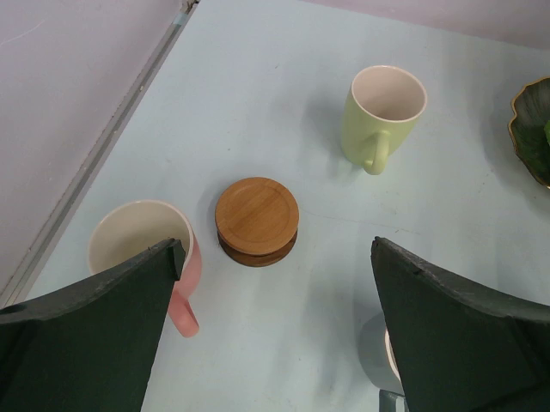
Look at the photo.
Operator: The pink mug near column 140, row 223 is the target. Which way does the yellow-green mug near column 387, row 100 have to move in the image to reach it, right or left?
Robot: Left
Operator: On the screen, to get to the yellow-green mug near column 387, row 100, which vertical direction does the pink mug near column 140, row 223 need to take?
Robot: Up
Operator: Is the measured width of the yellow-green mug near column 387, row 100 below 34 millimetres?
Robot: No
